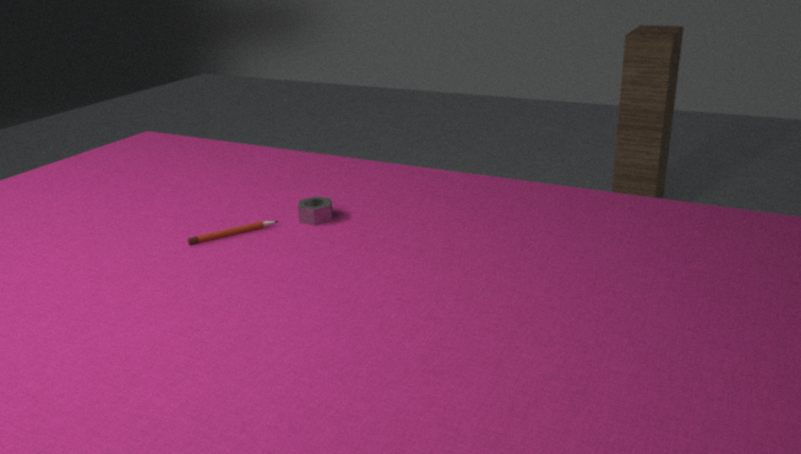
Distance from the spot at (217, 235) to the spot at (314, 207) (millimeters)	113 mm
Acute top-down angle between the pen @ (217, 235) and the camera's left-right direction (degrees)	29°
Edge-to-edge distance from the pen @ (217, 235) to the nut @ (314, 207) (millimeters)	24 mm
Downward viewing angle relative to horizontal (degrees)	23°
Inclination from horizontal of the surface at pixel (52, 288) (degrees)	0°
